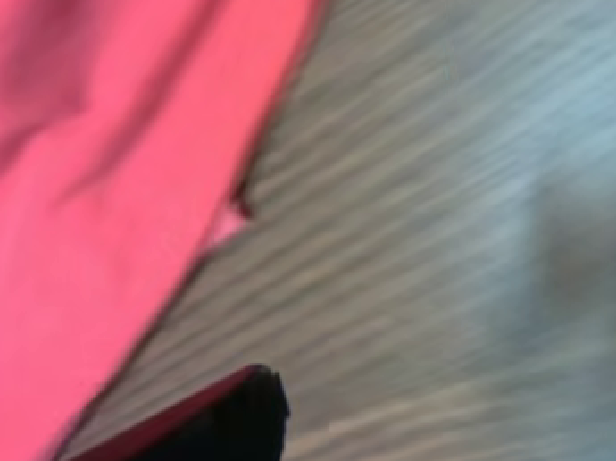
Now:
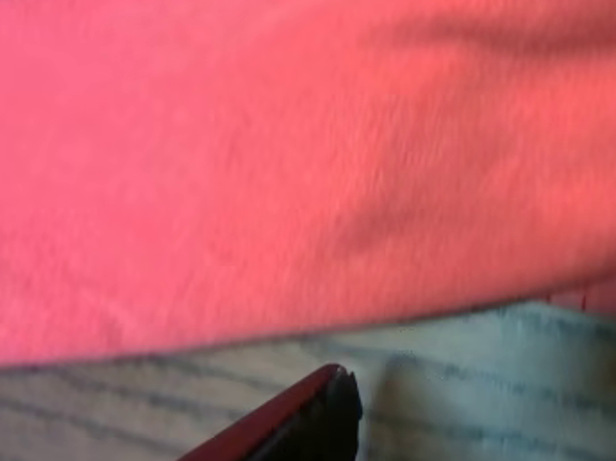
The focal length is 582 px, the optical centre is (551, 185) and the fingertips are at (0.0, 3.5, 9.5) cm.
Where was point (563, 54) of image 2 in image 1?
[116, 164]
